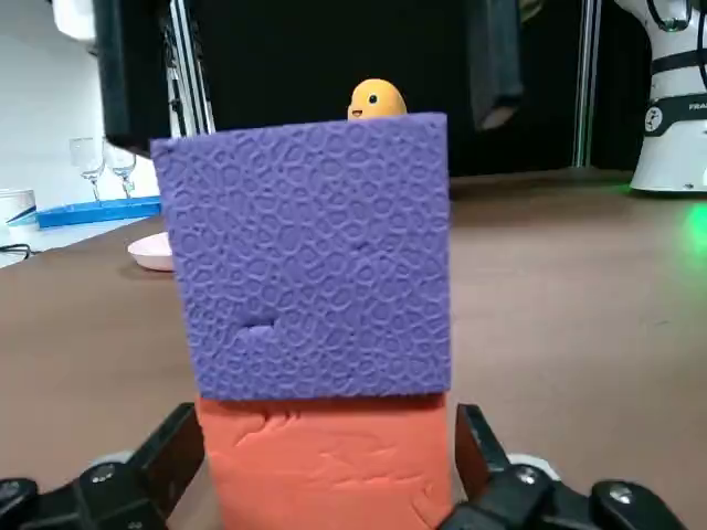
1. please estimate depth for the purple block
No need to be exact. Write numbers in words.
nine centimetres
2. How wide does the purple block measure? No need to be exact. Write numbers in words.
six centimetres
